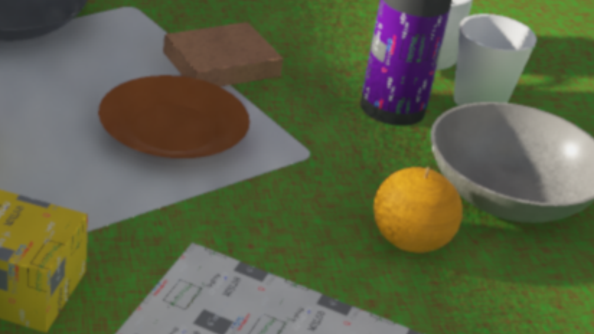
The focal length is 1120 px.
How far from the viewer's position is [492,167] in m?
1.099

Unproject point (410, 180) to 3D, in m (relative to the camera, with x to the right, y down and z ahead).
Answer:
(0.094, 0.011, 0.954)

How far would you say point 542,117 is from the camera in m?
1.105

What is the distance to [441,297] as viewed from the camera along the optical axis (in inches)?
37.01

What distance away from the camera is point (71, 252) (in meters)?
0.848

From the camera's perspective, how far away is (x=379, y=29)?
3.629 feet

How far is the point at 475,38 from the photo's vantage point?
119.5 cm

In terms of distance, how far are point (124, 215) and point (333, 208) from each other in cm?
18.9

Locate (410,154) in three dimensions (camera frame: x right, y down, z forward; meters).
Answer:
(0.109, -0.012, 1.106)

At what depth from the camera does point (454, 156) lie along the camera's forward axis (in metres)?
1.085

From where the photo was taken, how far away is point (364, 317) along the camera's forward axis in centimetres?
90.6

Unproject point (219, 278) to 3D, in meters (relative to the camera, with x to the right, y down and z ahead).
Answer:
(-0.063, 0.091, 0.917)

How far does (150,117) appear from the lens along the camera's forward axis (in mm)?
1089
